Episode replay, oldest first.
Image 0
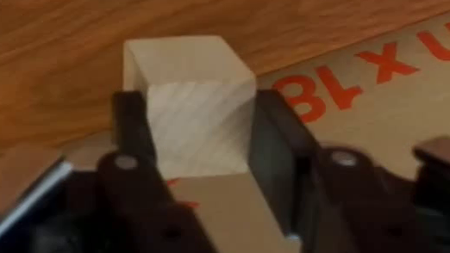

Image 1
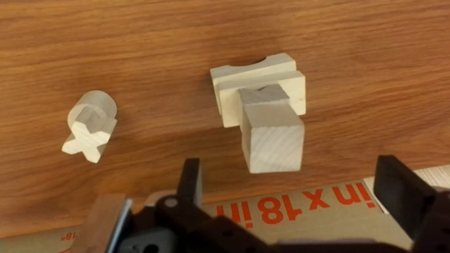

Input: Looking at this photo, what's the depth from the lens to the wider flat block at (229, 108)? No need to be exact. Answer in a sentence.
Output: The wider flat block at (229, 108) is at a depth of 9 inches.
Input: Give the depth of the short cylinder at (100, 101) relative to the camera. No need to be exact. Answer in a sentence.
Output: The camera's distance to the short cylinder at (100, 101) comes out to 9 inches.
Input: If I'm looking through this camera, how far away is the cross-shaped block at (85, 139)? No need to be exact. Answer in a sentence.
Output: The cross-shaped block at (85, 139) sits 8 inches from the camera.
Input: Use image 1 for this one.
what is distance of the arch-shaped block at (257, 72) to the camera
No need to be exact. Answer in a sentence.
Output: The arch-shaped block at (257, 72) is at a depth of 9 inches.
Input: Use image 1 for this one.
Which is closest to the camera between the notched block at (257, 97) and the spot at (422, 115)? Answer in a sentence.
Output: Between the notched block at (257, 97) and the spot at (422, 115), the one more in the foreground is the notched block at (257, 97).
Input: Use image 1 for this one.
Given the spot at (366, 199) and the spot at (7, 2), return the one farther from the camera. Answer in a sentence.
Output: Comparing how far the spot at (366, 199) and the spot at (7, 2) are from the camera, the farther is the spot at (366, 199).
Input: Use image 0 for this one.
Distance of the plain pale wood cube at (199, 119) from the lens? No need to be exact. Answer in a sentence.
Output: The plain pale wood cube at (199, 119) sits 7 inches from the camera.
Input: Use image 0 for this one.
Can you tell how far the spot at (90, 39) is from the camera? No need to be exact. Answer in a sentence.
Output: The spot at (90, 39) sits 11 inches from the camera.
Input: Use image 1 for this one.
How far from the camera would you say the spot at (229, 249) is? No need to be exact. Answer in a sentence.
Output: Measured from the camera, the spot at (229, 249) is 3 inches away.
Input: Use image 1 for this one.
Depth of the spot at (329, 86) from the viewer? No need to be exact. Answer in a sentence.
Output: The distance between the lens and the spot at (329, 86) is 11 inches.
